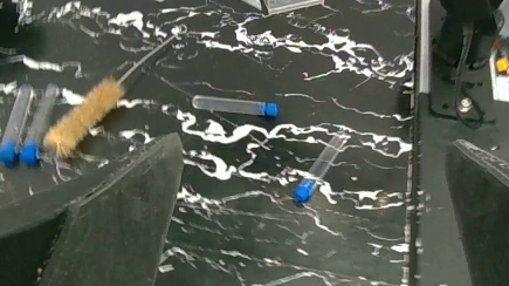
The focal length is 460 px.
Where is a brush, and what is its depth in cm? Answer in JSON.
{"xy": [75, 124], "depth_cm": 43.6}
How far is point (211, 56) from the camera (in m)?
0.524
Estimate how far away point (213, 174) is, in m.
0.433
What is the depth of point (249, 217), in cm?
40.9
